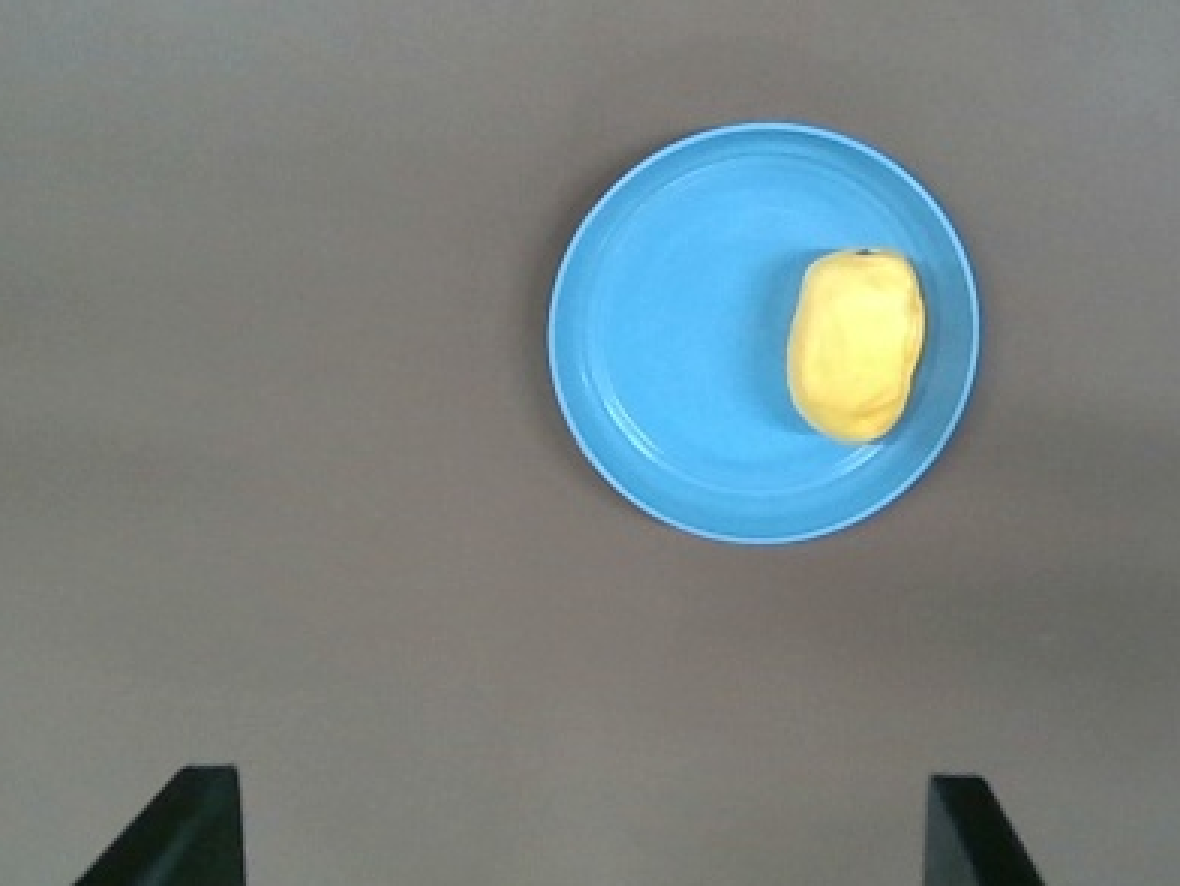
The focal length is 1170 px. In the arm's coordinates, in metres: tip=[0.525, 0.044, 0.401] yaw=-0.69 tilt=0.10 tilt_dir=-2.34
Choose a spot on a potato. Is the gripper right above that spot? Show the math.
Potato: pixel (854, 349)
Spot straight below the gripper: (647, 321)
Offset right in the picture ≈ 0.092 m
Offset up in the picture ≈ -0.006 m
Picture right, in the arm's axes = (cos(yaw), sin(yaw)) = (cos(-0.69), sin(-0.69)) = (0.771, -0.637)
Picture up, in the arm's axes = (-sin(yaw), cos(yaw)) = (0.637, 0.771)
Move = offset right × picture right + offset up × picture up = 0.092 × (0.771, -0.637) + (-0.006) × (0.637, 0.771) = (0.067, -0.063) m
Target = tip + move = (0.525, 0.044) + (0.067, -0.063) = (0.592, -0.019) m
Length of the move = √(0.067² + (-0.063)²) = 0.092 m
Lined up (within 0.02 m)? 0.092 ≥ 0.02, so no
